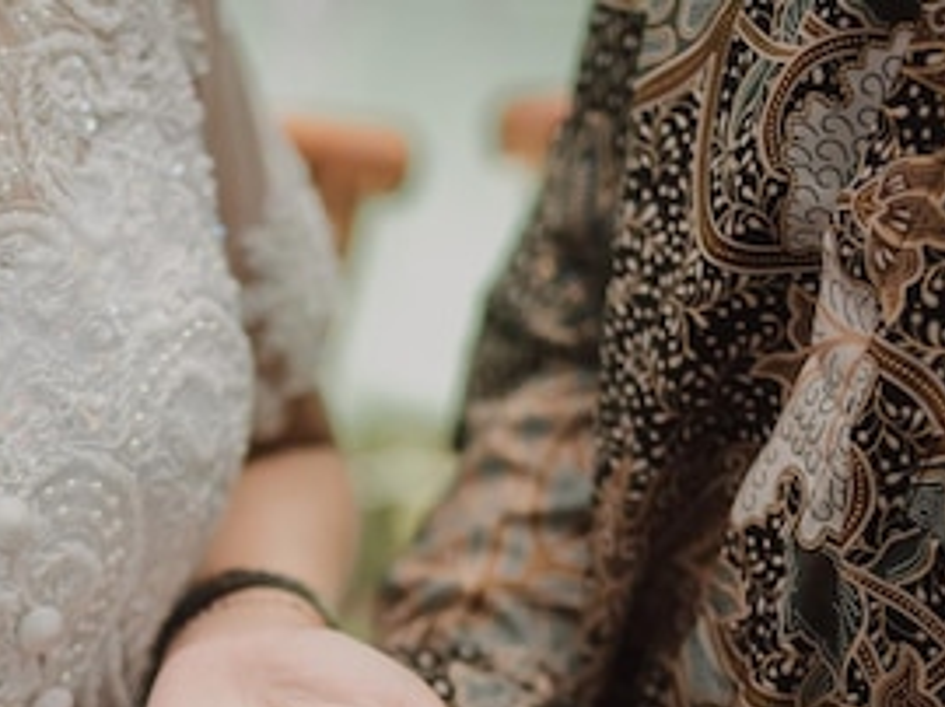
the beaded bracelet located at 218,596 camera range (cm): 86
